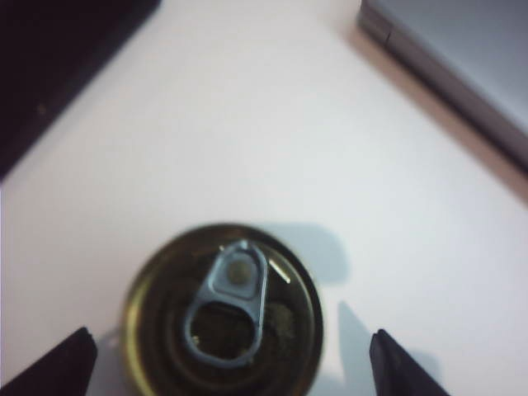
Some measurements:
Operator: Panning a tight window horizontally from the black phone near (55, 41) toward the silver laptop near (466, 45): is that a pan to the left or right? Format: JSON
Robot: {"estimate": "right"}
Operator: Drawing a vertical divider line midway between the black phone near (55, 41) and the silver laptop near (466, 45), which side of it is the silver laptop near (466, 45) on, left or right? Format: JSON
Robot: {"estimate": "right"}
